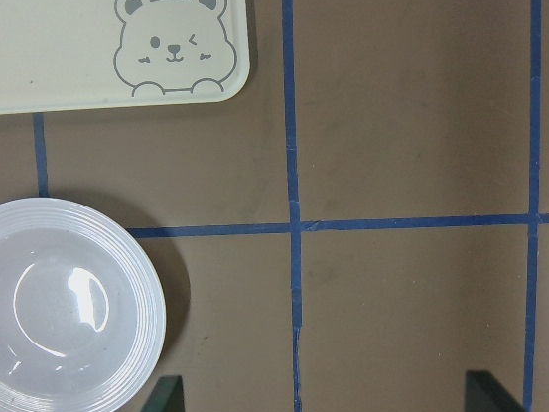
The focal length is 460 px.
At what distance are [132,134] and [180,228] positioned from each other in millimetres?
103

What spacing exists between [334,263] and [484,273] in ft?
0.504

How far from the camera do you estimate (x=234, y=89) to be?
0.447 m

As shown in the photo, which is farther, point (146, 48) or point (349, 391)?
point (349, 391)

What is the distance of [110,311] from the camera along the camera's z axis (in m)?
0.467

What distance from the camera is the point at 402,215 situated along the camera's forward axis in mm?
458

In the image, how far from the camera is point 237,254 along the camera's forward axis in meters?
0.465

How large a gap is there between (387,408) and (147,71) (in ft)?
1.371

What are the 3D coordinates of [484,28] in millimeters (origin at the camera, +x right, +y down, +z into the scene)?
(202, -170, 441)

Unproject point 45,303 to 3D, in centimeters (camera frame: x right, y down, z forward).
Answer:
(-23.0, 9.8, 46.7)

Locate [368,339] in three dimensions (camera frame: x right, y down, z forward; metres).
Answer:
(0.097, 0.137, 0.470)

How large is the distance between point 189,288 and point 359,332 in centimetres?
18.0

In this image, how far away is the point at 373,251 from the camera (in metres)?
0.462

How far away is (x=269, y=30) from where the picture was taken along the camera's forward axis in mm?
445

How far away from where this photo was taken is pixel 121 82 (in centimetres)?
45.0

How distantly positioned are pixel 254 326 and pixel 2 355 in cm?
25.1

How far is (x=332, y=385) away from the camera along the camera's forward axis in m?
0.475

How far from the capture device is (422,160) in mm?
453

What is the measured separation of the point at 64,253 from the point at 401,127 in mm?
352
